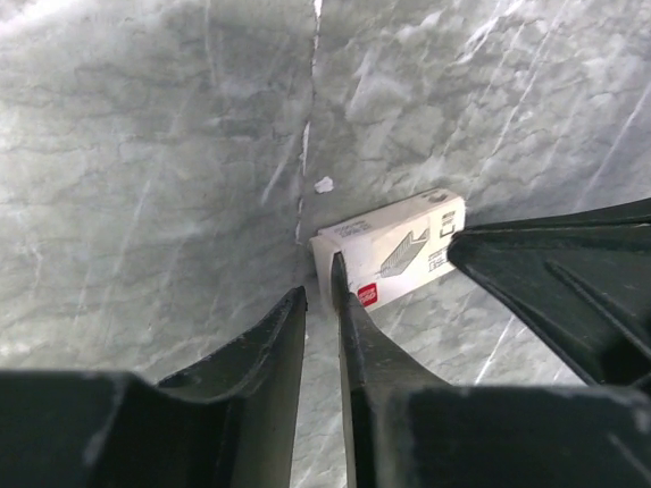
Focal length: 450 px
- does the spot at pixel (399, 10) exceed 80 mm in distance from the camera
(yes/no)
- Yes.
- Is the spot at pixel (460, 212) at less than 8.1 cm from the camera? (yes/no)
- No.
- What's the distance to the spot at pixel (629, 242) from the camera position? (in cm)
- That's 13.9 cm.
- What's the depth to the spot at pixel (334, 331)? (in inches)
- Looks like 7.2 in.
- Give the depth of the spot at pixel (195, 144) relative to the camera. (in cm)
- Depth: 13.0 cm.
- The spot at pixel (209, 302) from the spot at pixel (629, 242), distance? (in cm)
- Best guess: 13.9 cm.
